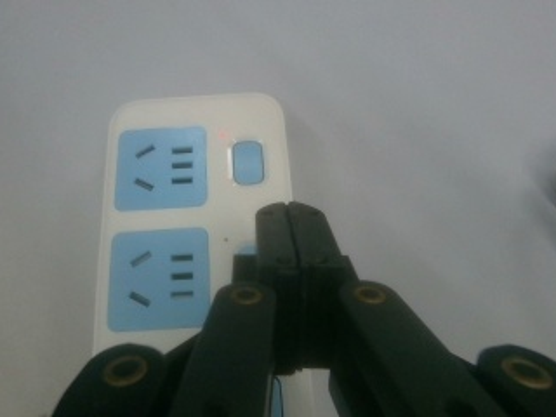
> I'm trying to figure out if point (155,325) or point (369,44) is closer to the camera. Which?
Point (155,325) is closer.
> How far away does point (191,228) sit from the point where this was shot?
That's 5.2 inches.
> checking depth order, point (362,299) or the power strip seen at (190,226) nearer the camera?
It looks like point (362,299) is nearer.
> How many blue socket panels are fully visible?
Two blue socket panels are fully visible.
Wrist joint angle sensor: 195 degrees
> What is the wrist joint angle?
The wrist joint angle is 195 degrees.
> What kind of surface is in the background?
It is a plain, pale grey or whitish surface.
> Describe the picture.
A black robot gripper with its jaws closed is in front of a white power strip with blue socket panels and a blue switch, on a plain pale surface.
